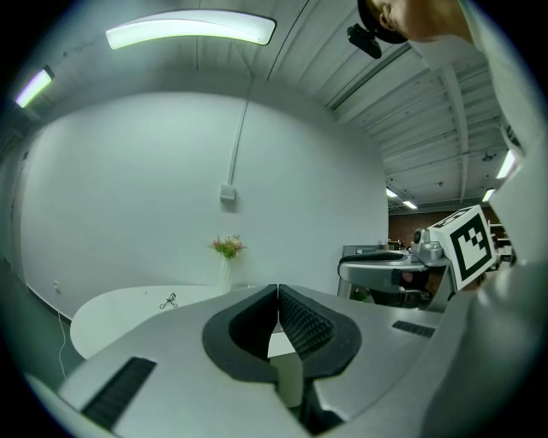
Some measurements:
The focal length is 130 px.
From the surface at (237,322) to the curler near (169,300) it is seventy-one centimetres.
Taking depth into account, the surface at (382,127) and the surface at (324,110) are ninety-one centimetres apart.
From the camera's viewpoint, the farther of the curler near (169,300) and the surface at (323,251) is the surface at (323,251).
